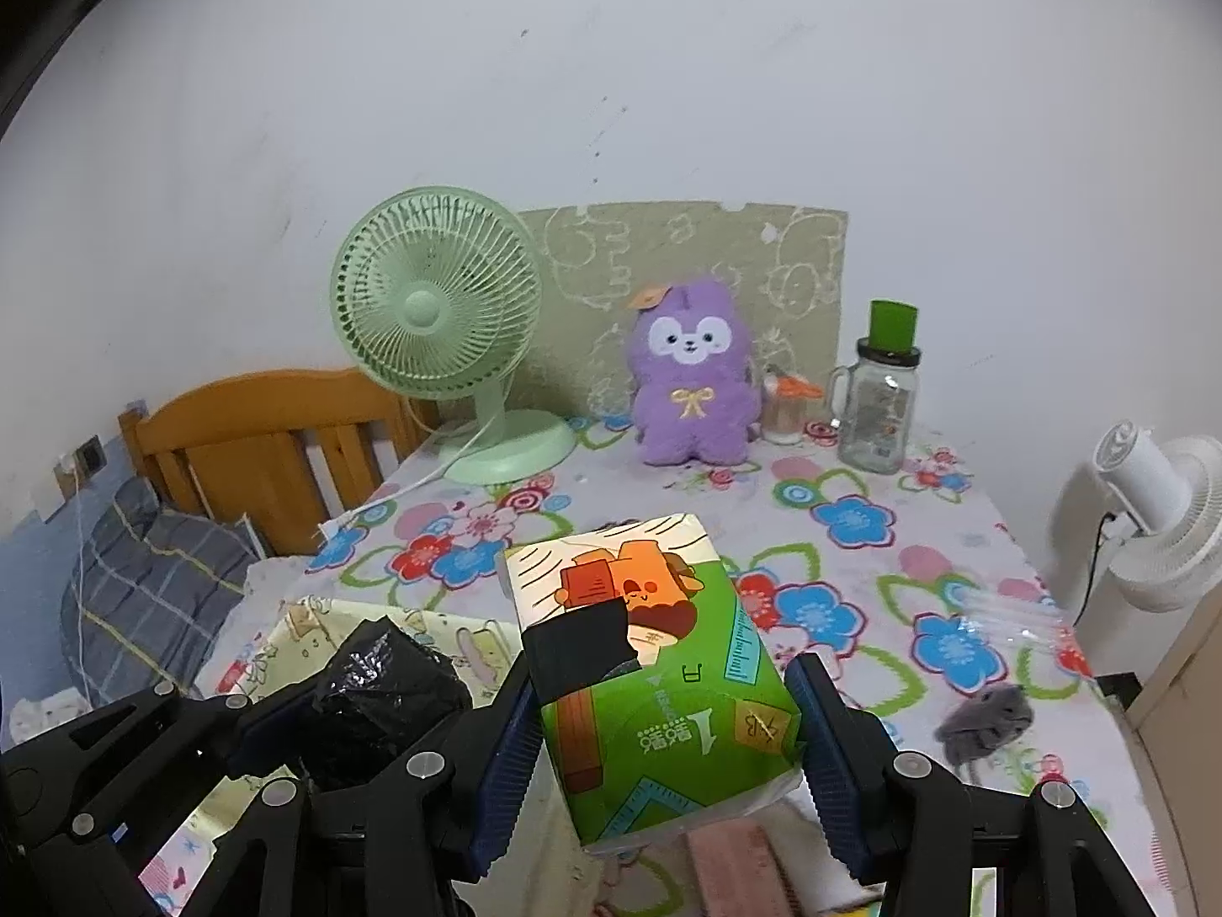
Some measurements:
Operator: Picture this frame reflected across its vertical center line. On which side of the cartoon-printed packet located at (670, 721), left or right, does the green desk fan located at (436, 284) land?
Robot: Right
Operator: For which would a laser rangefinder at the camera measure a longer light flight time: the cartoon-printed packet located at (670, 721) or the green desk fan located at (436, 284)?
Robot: The green desk fan
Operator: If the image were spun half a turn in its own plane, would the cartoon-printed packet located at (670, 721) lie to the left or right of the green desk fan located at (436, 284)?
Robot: Left
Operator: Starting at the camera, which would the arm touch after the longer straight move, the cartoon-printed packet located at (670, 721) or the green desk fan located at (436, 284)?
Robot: The green desk fan
